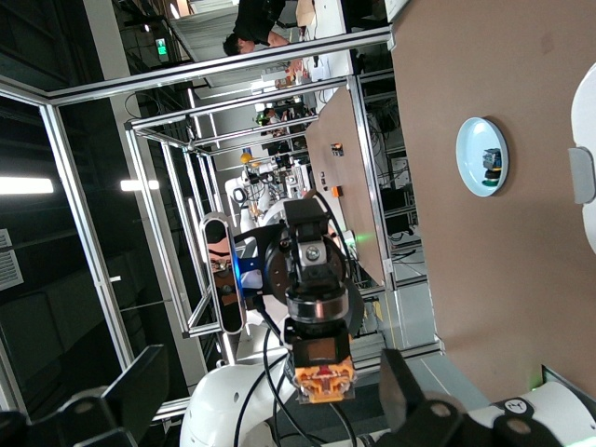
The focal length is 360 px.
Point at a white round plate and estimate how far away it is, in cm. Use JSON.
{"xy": [479, 135], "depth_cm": 82.1}
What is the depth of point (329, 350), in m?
0.21
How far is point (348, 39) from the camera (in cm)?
120.6
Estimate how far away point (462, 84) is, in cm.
86.6
